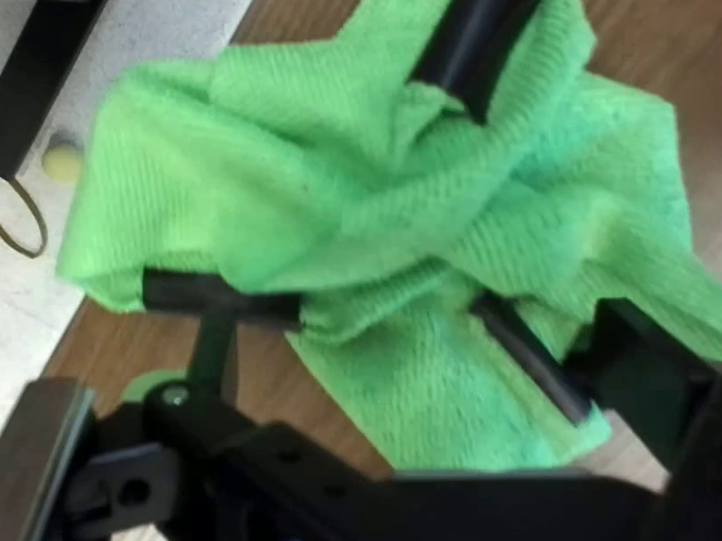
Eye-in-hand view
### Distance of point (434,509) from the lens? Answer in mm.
roughly 86 mm

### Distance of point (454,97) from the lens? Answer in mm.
roughly 146 mm

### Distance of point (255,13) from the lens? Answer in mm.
roughly 180 mm

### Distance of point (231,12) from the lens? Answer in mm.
roughly 833 mm

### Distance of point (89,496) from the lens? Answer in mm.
roughly 103 mm

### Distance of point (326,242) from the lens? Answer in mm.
roughly 154 mm

